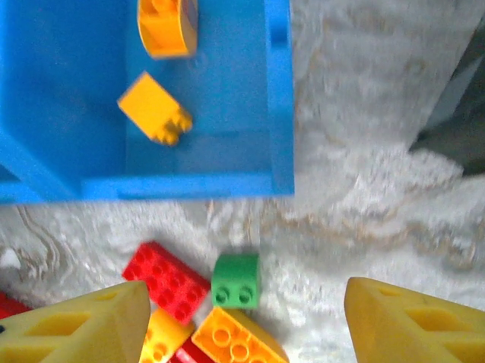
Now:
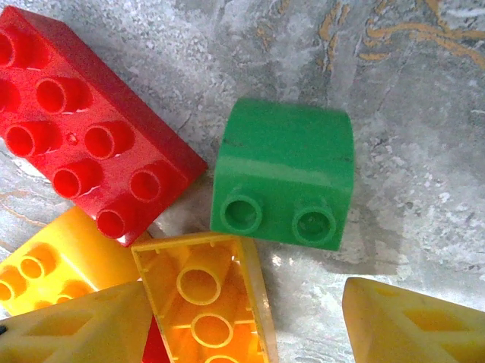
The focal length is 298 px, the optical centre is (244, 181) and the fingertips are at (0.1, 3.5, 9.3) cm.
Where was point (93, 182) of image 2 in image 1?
[172, 299]
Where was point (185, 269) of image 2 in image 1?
[214, 331]
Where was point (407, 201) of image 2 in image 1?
[293, 286]
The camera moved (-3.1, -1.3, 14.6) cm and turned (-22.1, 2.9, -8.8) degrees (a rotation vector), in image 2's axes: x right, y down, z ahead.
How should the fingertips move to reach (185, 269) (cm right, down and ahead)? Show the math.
Same point in image 1: (214, 331)
Lens distortion: small
With the camera's turn undone = (214, 331) rotated by (22.1, -2.9, 8.8) degrees = (190, 199)
Parallax in y = 199 - 269 = -70 px
Pixels from centre = 199 - 181 = 18 px
Depth = (focal length * move down - pixels from centre * move ahead) / parallax = (298 * (-1.3) - 18 * 14.6) / (-70) = (-387.4 - 262.8) / (-70) = -650.2 / (-70) = 9.3 cm
Right of the camera = (x - centre x) * depth / focal length = (185 - 244) * 9.3 / 298 = -1.8 cm
Down from the camera = (y - centre y) * depth / focal length = (269 - 181) * 9.3 / 298 = 2.7 cm
From the fingertips = (right, down, depth) - fingertips = (-1.8, 2.7, 9.3) - (0.1, 3.5, 9.3) = (-1.9, -0.8, 0.0) cm
Between the fingers? yes
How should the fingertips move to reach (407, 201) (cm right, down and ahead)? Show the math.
Same point in image 1: (293, 286)
Lens distortion: small
With the camera's turn undone = (293, 286) rotated by (22.1, -2.9, 8.8) degrees = (268, 172)
Parallax in x = 268 - 407 = -139 px
Pixels from centre = 268 - 244 = 24 px
Depth = (focal length * move right - pixels from centre * move ahead) / parallax = (298 * (-3.1) - 24 * 14.6) / (-139) = (-923.8 - 350.4) / (-139) = -1274.2 / (-139) = 9.2 cm
Right of the camera = (x - centre x) * depth / focal length = (407 - 244) * 9.2 / 298 = 5.0 cm
Down from the camera = (y - centre y) * depth / focal length = (201 - 181) * 9.2 / 298 = 0.6 cm
From the fingertips = (right, down, depth) - fingertips = (5.0, 0.6, 9.2) - (0.1, 3.5, 9.3) = (4.9, -2.9, -0.1) cm
Between the fingers? no
